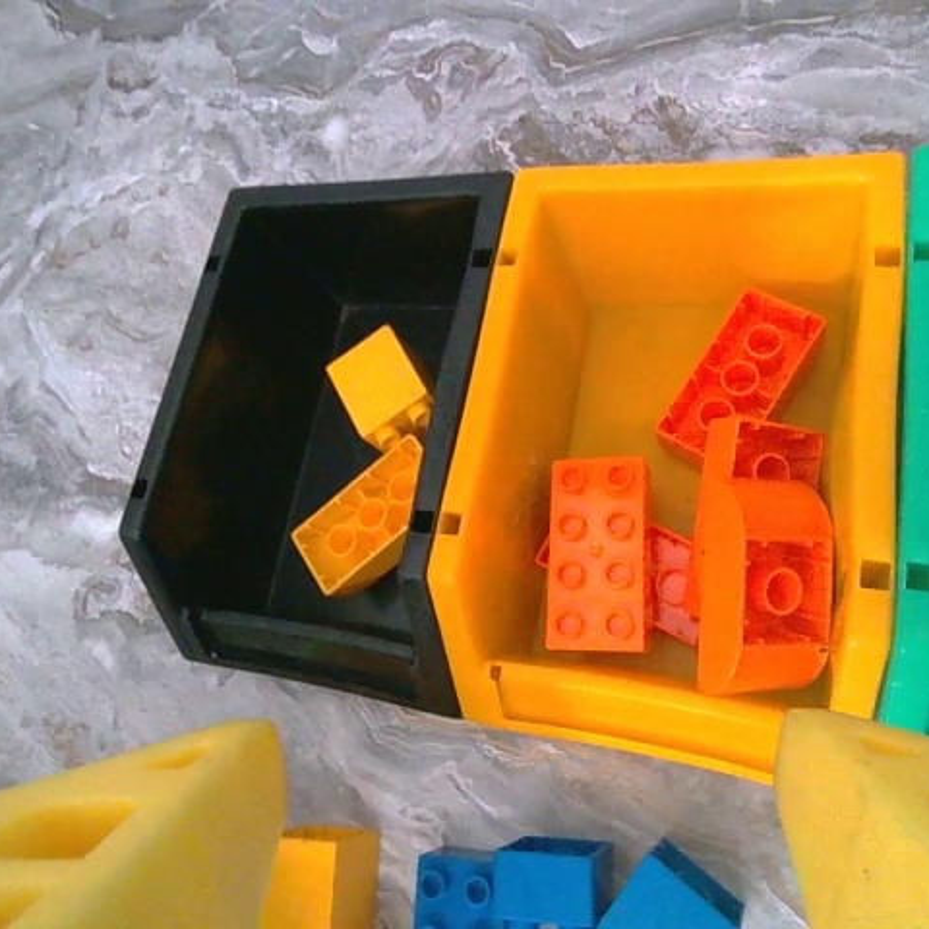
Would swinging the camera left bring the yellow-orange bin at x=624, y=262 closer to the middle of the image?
No

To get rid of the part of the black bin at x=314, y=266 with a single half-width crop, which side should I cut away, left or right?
Left

